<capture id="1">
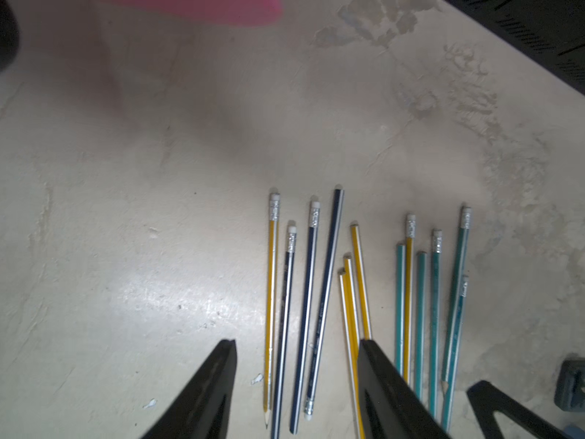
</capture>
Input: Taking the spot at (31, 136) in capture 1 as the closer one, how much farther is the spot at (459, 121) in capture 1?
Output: Around 6.3cm deeper.
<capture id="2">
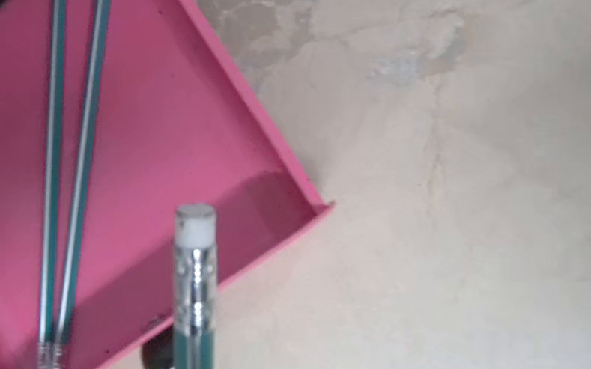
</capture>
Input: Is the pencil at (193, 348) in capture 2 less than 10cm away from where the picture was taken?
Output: Yes.
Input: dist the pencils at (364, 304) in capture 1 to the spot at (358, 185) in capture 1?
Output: Roughly 9.5cm in a straight line.
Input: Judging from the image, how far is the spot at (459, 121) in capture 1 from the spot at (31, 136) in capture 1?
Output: It's about 31.3cm.
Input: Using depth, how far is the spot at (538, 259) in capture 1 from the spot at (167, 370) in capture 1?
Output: I'd say 36.8cm.
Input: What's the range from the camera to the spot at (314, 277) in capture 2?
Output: The depth is 23.3cm.
